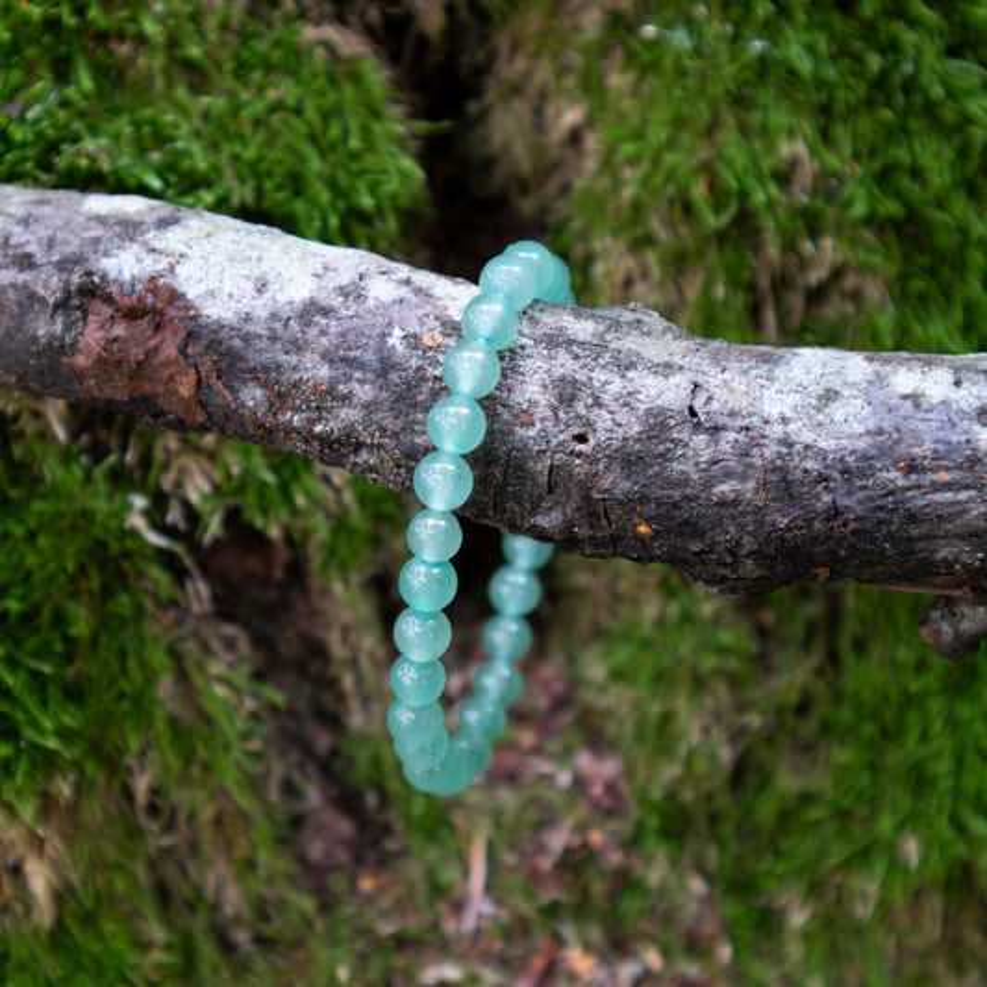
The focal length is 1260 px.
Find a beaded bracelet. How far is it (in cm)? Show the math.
Position in the image: (447, 537)
Edges: (432, 793), (513, 245)
Size in the image = sqrt((513 - 432)^2 + (793 - 245)^2) = 554 px
True size ≈ 7.3 cm
Depth = focal length * true size / size in the image = 1260 * 7.3 / 554 = 16.6 cm
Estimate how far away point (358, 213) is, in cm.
20.3
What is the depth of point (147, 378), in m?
0.165
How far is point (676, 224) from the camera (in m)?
0.211
